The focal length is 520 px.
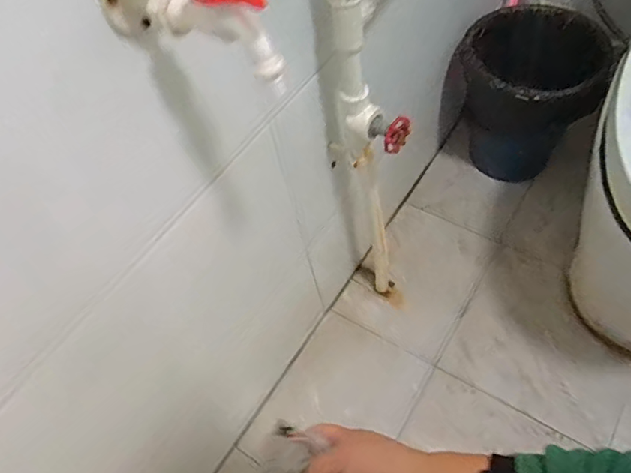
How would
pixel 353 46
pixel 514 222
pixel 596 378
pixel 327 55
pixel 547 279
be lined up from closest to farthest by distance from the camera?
pixel 353 46 < pixel 327 55 < pixel 596 378 < pixel 547 279 < pixel 514 222

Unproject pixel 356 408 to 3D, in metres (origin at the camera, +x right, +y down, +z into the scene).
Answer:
(0.070, 0.295, 0.887)

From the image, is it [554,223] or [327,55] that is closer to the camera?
[327,55]

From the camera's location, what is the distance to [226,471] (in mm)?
845

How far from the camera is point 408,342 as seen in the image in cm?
94.6

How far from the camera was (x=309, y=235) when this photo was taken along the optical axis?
80.6 centimetres

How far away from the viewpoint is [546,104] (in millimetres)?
1049

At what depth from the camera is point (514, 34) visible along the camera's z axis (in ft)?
3.21

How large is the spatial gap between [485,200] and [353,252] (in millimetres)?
316

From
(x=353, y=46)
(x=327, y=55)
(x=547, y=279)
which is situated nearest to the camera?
(x=353, y=46)

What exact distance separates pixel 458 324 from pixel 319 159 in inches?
16.97

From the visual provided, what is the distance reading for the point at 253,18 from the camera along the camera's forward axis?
0.33 metres

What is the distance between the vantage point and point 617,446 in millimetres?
789

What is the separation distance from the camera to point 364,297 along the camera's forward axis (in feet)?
3.28

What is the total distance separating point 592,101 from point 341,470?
0.89 meters

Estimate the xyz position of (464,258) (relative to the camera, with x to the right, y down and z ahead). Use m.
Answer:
(0.294, 0.044, 1.002)

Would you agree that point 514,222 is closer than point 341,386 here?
No

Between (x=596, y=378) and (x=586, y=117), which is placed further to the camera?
(x=586, y=117)

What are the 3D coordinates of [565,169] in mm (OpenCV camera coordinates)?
(566, -153, 1139)

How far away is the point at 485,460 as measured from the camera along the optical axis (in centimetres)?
37.7

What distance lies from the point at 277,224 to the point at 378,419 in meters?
0.40

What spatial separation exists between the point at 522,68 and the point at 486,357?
1.890 ft

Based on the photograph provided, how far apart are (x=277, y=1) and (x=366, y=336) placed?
61.3cm
